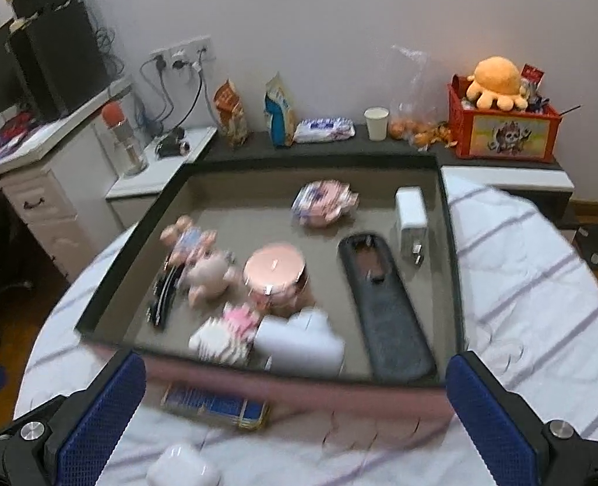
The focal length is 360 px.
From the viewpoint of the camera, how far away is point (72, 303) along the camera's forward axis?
0.34 meters

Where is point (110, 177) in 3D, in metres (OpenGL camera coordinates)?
(-0.654, 0.231, -1.117)

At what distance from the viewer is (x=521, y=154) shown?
905 mm

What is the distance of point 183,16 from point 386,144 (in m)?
0.81

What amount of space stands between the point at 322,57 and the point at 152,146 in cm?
70.4

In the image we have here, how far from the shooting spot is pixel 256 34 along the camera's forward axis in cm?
102.0

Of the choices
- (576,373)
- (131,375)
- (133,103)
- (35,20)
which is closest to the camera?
(131,375)

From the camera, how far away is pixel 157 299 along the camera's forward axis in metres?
0.32

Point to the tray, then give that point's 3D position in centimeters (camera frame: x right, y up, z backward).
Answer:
[301,381], at (0.1, -7.9, -19.5)

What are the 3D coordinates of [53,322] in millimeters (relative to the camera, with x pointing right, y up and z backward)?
(-269, -85, -322)

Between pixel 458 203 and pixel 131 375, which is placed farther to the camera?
pixel 458 203

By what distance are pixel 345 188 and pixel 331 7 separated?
34.26 inches

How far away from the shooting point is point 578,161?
42.04 inches

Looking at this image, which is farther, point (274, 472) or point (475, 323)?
point (475, 323)

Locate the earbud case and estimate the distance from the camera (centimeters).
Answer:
(182,477), 18.8 centimeters

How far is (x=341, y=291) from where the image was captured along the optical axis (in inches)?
11.61

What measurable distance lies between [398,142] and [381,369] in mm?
960

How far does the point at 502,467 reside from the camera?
0.217ft

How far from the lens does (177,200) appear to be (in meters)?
0.38
